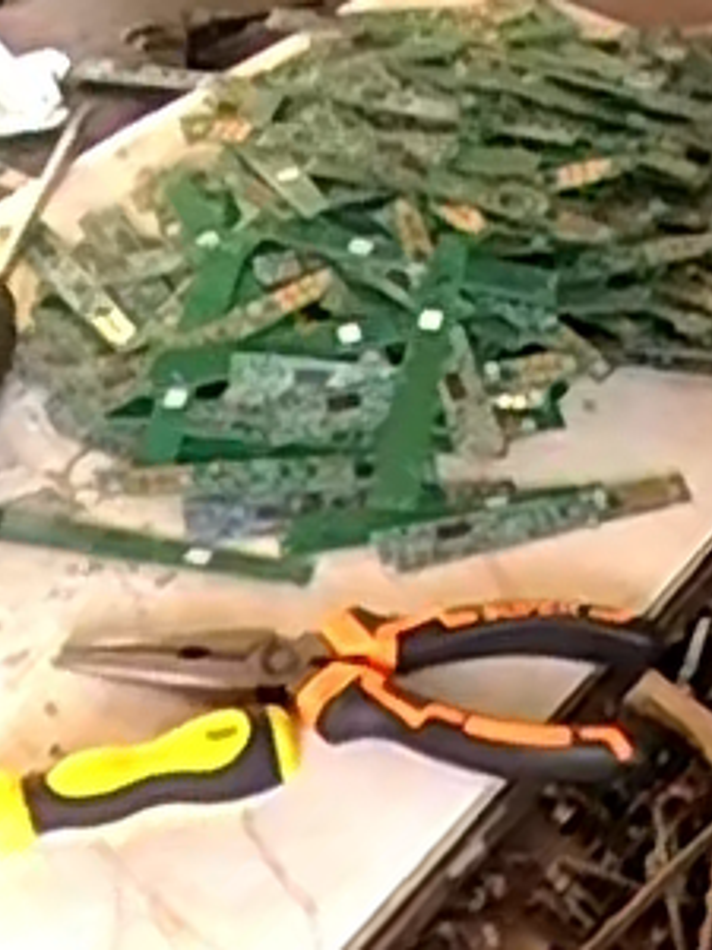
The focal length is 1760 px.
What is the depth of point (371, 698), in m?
0.479
